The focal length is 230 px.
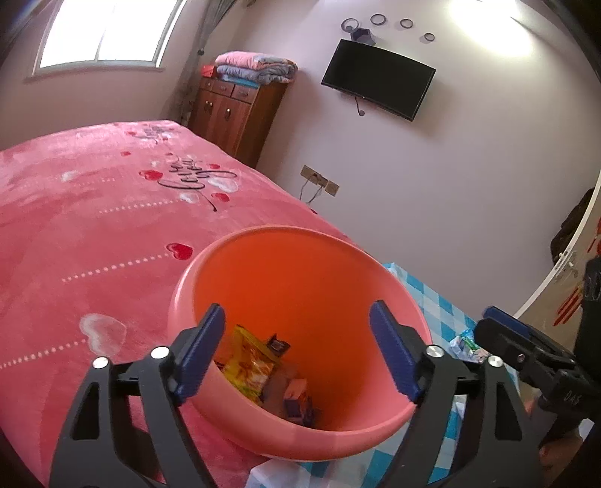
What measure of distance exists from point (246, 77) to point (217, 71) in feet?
1.44

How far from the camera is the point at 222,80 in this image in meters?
1.62

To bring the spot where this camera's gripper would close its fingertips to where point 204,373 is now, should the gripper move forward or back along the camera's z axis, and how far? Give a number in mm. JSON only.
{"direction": "back", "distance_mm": 49}

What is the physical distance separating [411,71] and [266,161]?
56.42 inches

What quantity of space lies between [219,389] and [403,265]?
1.68 metres

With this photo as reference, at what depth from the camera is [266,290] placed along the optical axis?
25.9 cm

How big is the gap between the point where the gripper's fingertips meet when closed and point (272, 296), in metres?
0.14

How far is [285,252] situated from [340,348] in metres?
0.14

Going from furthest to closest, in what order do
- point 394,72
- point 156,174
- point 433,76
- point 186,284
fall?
point 394,72, point 433,76, point 156,174, point 186,284

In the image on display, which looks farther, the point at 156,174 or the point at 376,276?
the point at 156,174

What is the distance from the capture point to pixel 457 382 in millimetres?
54

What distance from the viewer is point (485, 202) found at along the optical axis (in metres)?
1.09

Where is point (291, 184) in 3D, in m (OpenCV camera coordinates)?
(-0.049, -0.520, 1.909)

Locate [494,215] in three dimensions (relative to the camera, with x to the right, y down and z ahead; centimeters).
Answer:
(127.2, -19.2, 106.8)

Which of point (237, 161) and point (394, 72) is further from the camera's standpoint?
point (394, 72)

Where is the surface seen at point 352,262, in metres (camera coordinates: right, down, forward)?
(0.064, 0.020, 0.259)

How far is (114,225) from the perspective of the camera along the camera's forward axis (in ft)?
1.37

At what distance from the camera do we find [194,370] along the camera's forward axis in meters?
0.07

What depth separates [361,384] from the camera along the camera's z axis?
0.734ft

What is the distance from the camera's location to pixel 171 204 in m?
0.56

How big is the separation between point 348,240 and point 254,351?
59.3cm

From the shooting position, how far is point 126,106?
4.841 feet

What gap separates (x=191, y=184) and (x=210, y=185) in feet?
0.22

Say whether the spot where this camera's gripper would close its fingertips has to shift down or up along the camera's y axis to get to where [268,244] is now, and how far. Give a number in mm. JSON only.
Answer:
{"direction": "up", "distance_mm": 36}

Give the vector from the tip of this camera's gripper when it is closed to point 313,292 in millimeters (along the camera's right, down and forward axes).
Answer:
(20, 22, 144)

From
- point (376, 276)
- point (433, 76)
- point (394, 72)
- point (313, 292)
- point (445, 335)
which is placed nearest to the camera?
point (376, 276)

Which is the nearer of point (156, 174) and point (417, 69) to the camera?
point (156, 174)
